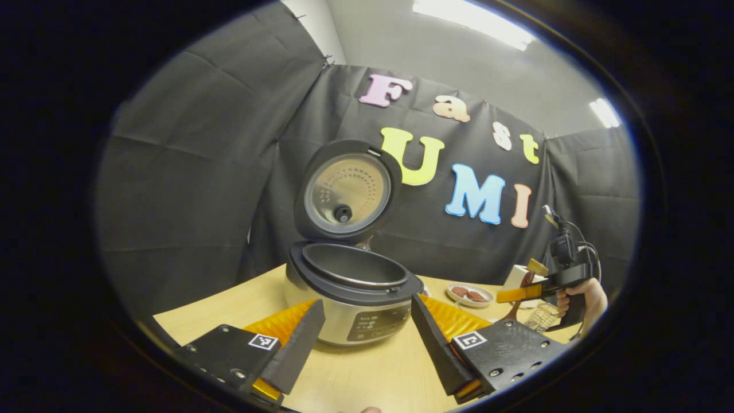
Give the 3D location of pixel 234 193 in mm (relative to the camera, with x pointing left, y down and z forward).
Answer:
(554, -83, 618)

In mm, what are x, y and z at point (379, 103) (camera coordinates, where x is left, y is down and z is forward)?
(-74, -737, 935)

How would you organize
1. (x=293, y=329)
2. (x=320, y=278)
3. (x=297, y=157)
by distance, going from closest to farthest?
(x=293, y=329), (x=320, y=278), (x=297, y=157)

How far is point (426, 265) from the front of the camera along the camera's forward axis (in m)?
0.903

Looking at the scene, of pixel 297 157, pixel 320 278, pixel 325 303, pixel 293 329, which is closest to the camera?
pixel 293 329

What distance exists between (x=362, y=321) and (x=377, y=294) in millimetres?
53

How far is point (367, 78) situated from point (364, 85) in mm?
92

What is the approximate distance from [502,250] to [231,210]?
4.943 ft

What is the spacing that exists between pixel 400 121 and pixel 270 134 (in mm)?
715

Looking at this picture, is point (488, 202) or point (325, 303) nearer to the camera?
point (325, 303)

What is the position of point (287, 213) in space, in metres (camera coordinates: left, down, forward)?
(0.388, 0.018, 0.834)

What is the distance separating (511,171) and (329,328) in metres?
1.355

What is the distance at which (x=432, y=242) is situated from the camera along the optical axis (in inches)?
35.72

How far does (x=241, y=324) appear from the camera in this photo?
226 millimetres

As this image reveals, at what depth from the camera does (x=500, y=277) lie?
92.7cm

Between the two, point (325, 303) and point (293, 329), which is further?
point (325, 303)

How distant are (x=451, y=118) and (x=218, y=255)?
1.494 metres

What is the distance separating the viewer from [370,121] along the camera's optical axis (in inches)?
36.28

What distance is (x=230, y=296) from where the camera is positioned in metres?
0.308

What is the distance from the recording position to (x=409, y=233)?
90.3 centimetres

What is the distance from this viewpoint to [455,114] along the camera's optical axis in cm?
94.8

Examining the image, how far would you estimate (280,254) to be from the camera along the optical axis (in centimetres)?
82.3

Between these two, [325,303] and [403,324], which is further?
[403,324]
